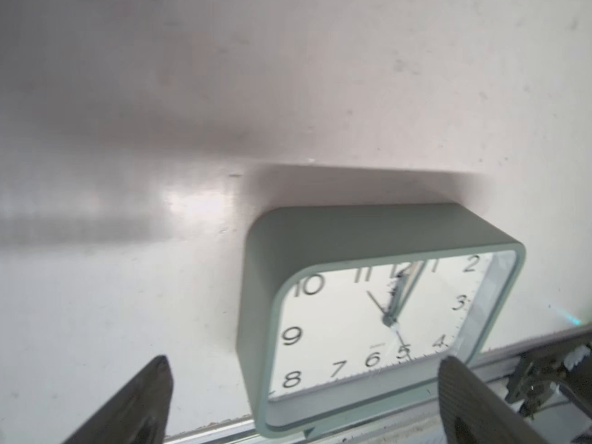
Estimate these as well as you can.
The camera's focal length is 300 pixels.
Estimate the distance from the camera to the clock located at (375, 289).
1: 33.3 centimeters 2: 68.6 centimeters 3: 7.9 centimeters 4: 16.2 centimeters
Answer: 4
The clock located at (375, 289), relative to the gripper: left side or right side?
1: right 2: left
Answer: 1
